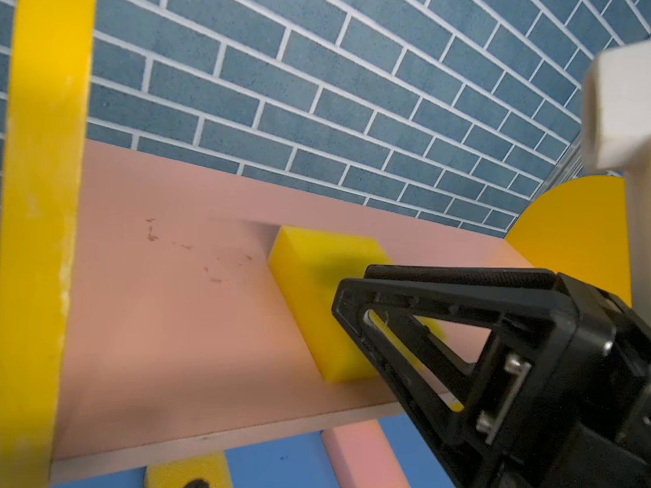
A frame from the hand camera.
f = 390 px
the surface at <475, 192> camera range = 29.7 inches
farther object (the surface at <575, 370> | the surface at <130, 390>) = The surface at <130, 390>
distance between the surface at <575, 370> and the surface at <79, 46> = 5.5 inches
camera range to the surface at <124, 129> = 18.0 inches
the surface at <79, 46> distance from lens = 3.2 inches
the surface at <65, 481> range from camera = 4.6 inches
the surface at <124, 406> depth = 5.2 inches
